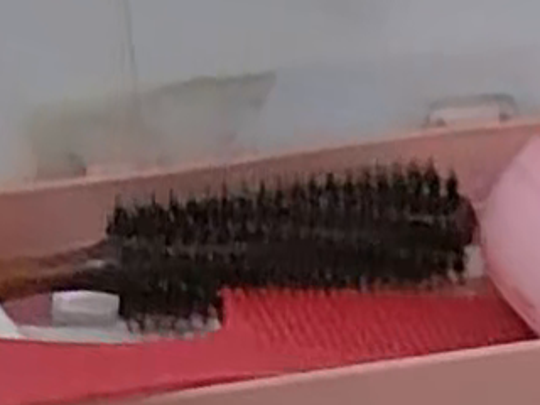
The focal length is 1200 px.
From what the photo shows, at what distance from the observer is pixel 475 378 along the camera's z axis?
350 mm

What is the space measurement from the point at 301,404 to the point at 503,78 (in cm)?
18.0

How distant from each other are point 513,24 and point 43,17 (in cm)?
17.4

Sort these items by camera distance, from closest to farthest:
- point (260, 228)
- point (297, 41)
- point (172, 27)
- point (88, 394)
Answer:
point (88, 394)
point (260, 228)
point (297, 41)
point (172, 27)

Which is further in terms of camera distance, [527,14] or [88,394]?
[527,14]

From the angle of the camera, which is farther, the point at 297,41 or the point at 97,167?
the point at 297,41

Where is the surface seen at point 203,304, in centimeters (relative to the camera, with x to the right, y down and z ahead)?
(-2.2, 3.3, 38.7)

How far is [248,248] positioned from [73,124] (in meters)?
0.086

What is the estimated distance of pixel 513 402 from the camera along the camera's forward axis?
0.357 metres

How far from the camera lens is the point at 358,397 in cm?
35.1

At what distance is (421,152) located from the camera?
434 millimetres

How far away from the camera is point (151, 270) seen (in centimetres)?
38.5

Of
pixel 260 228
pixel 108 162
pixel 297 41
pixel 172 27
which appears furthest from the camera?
pixel 172 27

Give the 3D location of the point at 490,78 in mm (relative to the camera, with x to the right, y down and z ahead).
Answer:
(83, -47, 463)

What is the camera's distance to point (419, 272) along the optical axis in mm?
408

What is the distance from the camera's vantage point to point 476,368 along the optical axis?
348 mm

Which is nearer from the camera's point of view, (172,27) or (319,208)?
(319,208)

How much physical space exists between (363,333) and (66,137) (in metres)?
0.125

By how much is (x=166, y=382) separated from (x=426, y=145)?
14.6 cm

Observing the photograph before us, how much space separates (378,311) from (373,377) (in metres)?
0.062

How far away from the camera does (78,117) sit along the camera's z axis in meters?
0.424

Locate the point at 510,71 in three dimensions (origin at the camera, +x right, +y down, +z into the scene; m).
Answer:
(0.092, -0.050, 0.471)

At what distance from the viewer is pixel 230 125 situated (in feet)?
1.414
